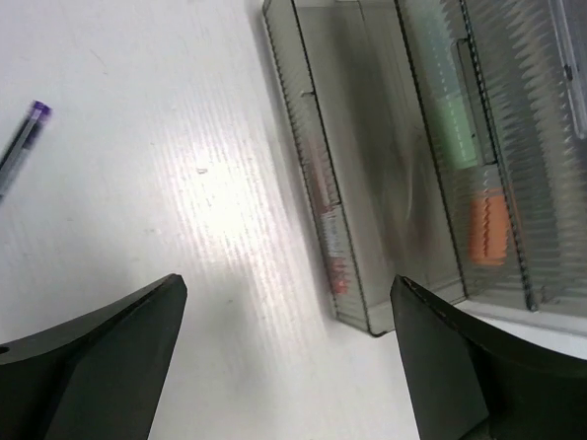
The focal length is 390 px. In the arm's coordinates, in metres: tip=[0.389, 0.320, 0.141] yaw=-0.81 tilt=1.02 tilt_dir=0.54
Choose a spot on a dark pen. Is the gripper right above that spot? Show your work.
Dark pen: at (6, 170)
Going straight down, the gripper lands at: (232, 282)
Offset right in the picture ≈ -0.132 m
Offset up in the picture ≈ 0.063 m
Picture right, in the arm's axes = (cos(yaw), sin(yaw)) = (cos(-0.81), sin(-0.81)) = (0.689, -0.724)
Picture up, in the arm's axes = (-sin(yaw), cos(yaw)) = (0.724, 0.689)
Move = offset right · picture right + offset up · picture up = -0.132 · (0.689, -0.724) + 0.063 · (0.724, 0.689) = (-0.045, 0.139) m
Target = tip + move = (0.389, 0.320) + (-0.045, 0.139) = (0.344, 0.459) m
Length of the move = √((-0.045)² + 0.139²) = 0.146 m
Lined up (within 0.02 m)? 0.146 ≥ 0.02, so no
